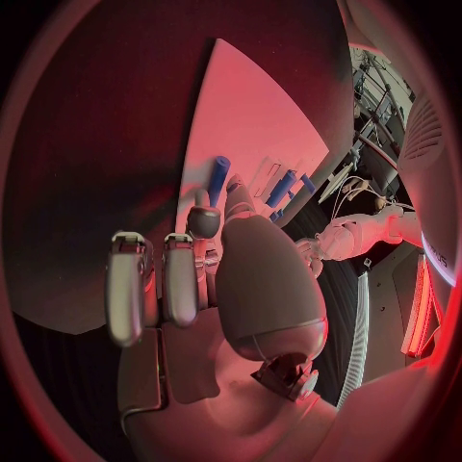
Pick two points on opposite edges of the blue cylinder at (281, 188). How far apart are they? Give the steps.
Actual size ~ 6.0 cm
Opposite edges: (269, 205), (293, 173)
Size in the image = sqrt((293 - 269)**2 + (205 - 173)**2) = 40 px
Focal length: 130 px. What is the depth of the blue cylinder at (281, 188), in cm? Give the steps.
Distance from the camera = focal length * actual size / size in the image = 130 * 6.0 / 40 = 19.5 cm
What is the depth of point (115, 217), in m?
0.098
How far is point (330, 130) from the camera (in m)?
0.205
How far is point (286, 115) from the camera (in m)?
0.119
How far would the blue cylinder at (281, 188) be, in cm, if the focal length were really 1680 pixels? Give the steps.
Distance from the camera = focal length * actual size / size in the image = 1680 * 6.0 / 40 = 252.0 cm
